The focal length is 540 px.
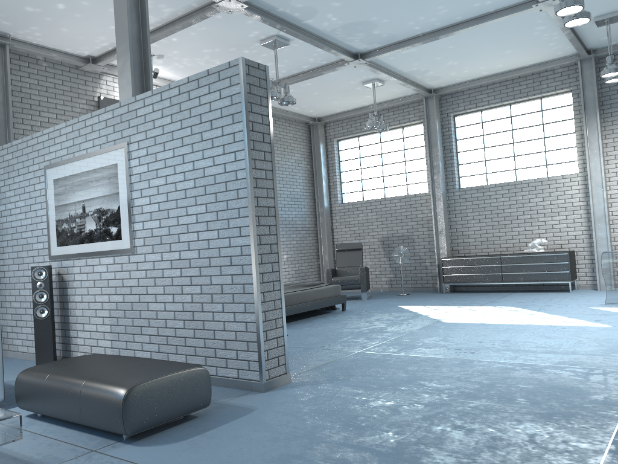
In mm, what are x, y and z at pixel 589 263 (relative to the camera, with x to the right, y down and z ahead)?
(4818, 534, 9199)

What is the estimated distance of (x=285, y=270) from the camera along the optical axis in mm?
11335

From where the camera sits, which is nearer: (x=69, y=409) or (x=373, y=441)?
(x=373, y=441)

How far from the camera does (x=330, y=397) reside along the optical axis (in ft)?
12.1

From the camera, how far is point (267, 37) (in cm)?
746

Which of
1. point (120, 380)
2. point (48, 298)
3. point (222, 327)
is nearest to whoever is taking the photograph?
point (120, 380)

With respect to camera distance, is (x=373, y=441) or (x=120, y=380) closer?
(x=373, y=441)

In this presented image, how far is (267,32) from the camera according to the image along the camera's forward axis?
7293mm

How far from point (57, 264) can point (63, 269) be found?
0.13m

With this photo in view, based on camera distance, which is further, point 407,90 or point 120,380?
point 407,90

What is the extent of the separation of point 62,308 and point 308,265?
6.88 metres

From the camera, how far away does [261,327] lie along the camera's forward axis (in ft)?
13.0

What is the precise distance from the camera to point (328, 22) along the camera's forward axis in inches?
279

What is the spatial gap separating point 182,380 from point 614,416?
248 cm

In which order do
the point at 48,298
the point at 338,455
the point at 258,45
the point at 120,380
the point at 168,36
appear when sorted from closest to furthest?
the point at 338,455, the point at 120,380, the point at 48,298, the point at 168,36, the point at 258,45

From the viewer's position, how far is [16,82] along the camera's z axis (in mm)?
7119

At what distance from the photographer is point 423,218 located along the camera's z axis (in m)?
11.0

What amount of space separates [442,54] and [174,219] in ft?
19.5

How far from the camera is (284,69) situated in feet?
29.0

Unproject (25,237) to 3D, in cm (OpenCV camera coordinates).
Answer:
(-320, 6, 604)

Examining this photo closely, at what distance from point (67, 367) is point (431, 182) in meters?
8.27

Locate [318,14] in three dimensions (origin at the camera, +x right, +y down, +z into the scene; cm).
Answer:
(13, -277, 684)

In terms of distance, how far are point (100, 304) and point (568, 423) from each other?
4128 millimetres
